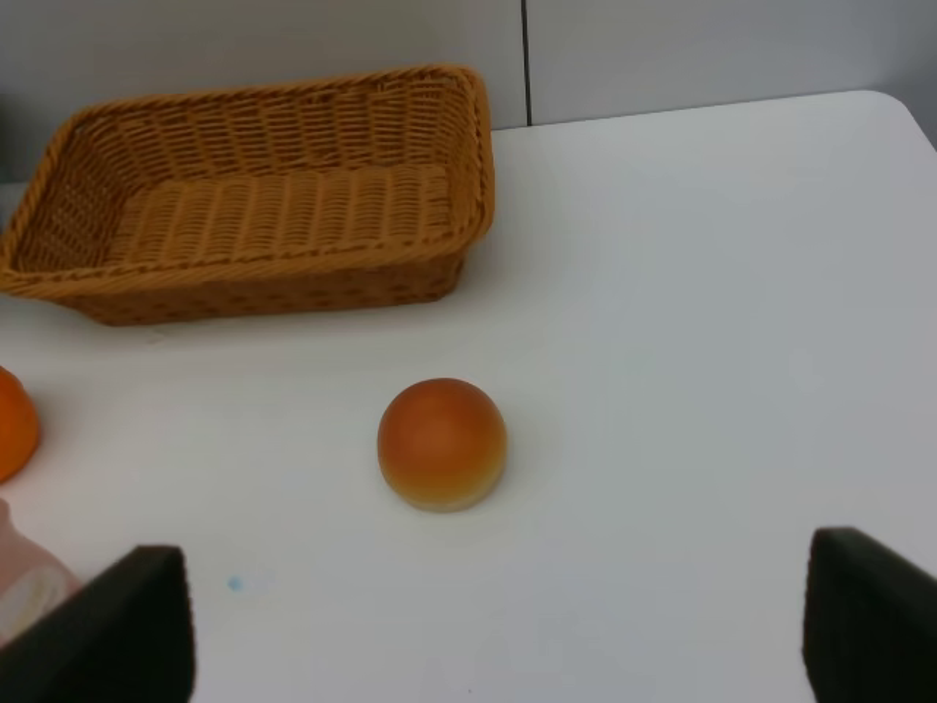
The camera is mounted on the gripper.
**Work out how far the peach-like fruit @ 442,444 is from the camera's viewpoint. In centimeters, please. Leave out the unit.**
41.6

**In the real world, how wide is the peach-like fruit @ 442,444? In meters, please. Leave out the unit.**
0.063

